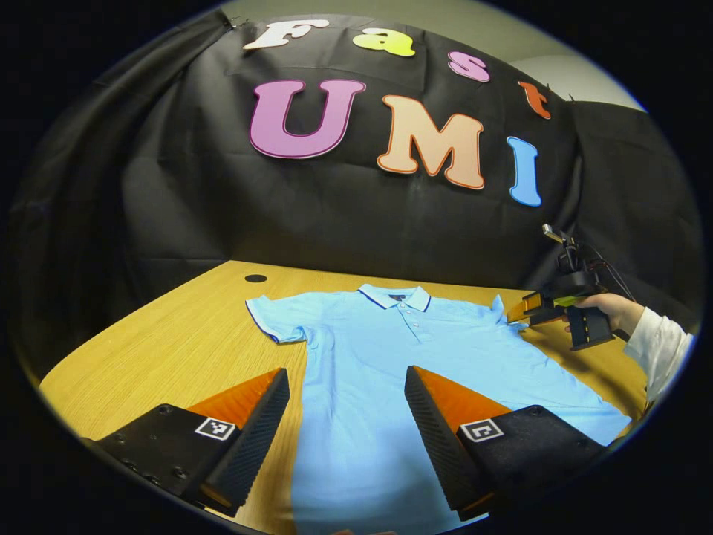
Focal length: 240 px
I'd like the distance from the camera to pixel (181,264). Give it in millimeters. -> 576 millimeters.
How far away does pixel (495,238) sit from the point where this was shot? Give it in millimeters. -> 640 millimeters.
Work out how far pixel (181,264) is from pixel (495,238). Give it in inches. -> 38 inches.
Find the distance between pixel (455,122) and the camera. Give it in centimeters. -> 54 centimeters.
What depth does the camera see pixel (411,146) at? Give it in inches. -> 22 inches.
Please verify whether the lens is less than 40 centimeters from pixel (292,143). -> No.
